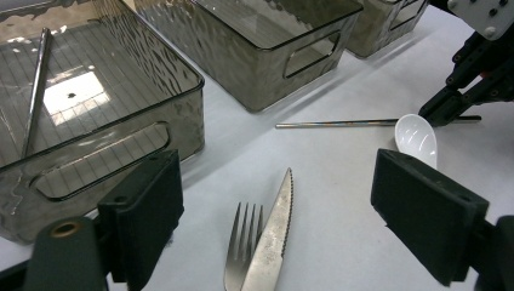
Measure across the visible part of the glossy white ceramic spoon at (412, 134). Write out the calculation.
Physical size ≈ 4.4 cm
Edge pixels: (395, 126), (436, 146)
Size in the image = √((436 − 395)² + (146 − 126)²) = 46 px
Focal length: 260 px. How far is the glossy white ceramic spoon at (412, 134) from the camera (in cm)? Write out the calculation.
Depth = focal length × physical size ÷ size in the image = 260 × 4.4 ÷ 46 = 24.9 cm
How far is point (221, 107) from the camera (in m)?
0.27
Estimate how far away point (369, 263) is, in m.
0.20
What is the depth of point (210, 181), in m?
0.22
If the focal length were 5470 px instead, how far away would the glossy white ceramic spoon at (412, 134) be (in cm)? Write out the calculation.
Depth = focal length × physical size ÷ size in the image = 5470 × 4.4 ÷ 46 = 523.2 cm
